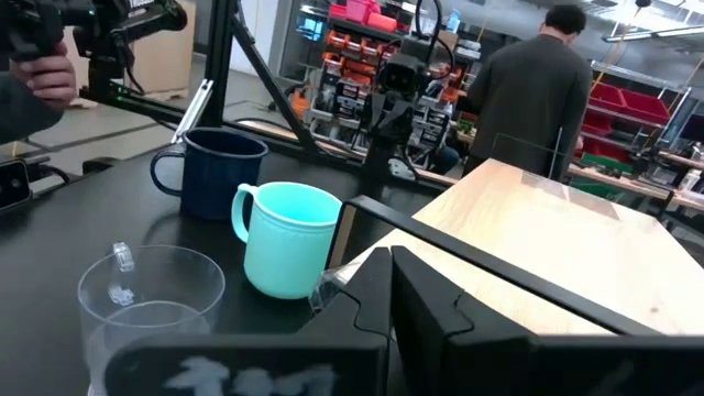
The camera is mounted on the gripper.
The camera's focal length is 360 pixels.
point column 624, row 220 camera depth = 36.2 centimetres
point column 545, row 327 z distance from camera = 14.7 centimetres
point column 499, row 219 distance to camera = 26.4 centimetres
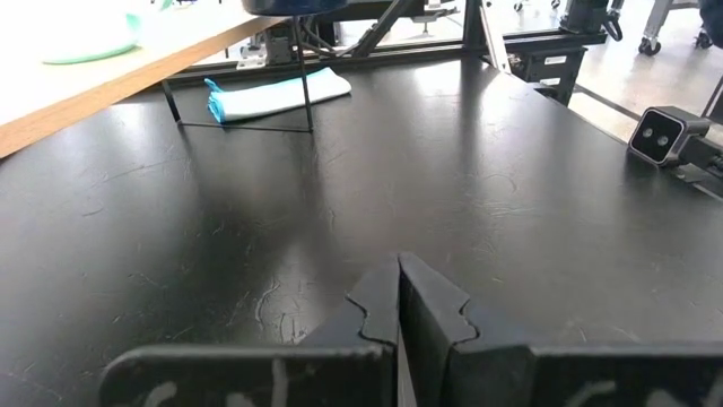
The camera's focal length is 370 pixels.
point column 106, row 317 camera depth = 24.2 centimetres
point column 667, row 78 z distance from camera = 254.3 centimetres
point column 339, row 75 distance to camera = 62.7 centimetres
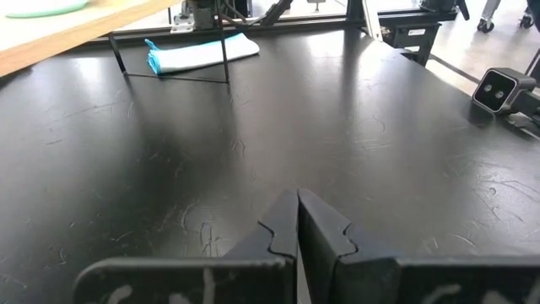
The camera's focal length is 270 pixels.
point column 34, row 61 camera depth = 16.3 centimetres
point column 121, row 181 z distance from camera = 26.7 centimetres
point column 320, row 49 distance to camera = 54.3 centimetres
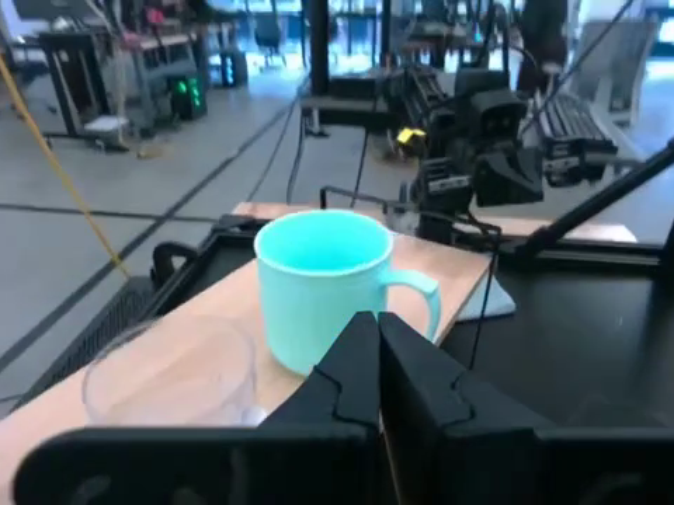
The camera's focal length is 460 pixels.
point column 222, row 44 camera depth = 521.5 centimetres
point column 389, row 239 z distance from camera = 28.3 centimetres
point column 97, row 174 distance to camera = 351.5 centimetres
